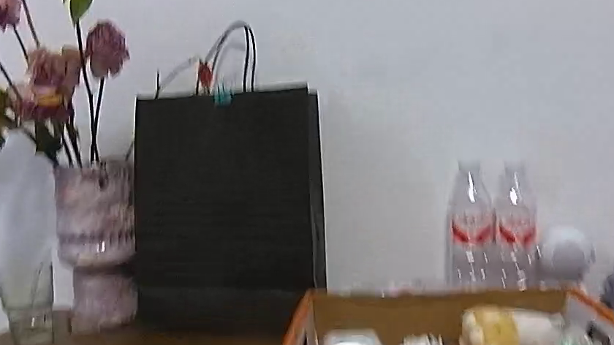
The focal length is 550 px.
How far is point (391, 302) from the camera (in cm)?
64.8
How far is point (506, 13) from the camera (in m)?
0.742
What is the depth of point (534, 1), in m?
0.735
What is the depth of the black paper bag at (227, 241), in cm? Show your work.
Physical size ≈ 30.8 cm
Edge pixels: (223, 100), (230, 332)
Size in pixels = √((230 − 223)² + (332 − 100)²) = 232 px
Distance from the camera = focal length × physical size ÷ size in pixels = 550 × 30.8 ÷ 232 = 73.0 cm
